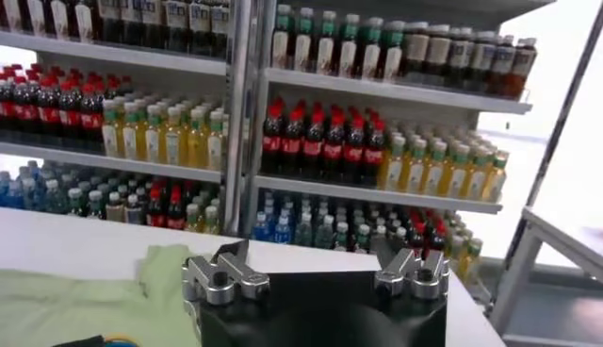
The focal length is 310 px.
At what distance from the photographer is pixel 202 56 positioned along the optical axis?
101.7 centimetres

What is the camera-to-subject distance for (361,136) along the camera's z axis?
3.435 ft

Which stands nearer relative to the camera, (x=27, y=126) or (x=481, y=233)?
(x=27, y=126)

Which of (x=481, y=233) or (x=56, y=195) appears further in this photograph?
(x=481, y=233)

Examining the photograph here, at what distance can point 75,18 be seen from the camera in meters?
0.984

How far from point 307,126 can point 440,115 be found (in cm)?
64.9

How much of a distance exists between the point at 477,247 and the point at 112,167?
1328 millimetres

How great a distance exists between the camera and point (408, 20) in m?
1.241

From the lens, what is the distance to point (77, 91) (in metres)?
1.036

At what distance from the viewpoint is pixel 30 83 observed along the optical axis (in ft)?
3.390

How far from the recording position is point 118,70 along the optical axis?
1.292 metres

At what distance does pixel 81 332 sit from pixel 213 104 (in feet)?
3.042

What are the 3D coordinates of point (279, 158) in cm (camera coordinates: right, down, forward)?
(-8.9, -6.4, 108.8)

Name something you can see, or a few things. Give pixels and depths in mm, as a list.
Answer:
- shirt (94,303): 390 mm

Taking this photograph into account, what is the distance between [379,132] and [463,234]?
0.537 m

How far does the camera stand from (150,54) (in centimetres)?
97.8

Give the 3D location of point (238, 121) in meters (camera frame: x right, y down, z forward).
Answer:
(-0.192, -0.163, 0.907)

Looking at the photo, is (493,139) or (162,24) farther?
(493,139)
